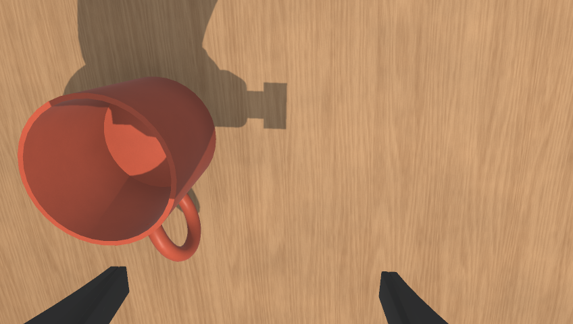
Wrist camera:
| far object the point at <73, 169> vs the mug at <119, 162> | The mug at <119, 162> |
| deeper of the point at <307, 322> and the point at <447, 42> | The point at <307, 322> |
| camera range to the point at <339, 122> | 28.3 centimeters |
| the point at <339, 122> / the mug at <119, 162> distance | 17.6 centimeters |
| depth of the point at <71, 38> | 27.6 centimeters |
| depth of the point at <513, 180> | 28.8 centimeters |
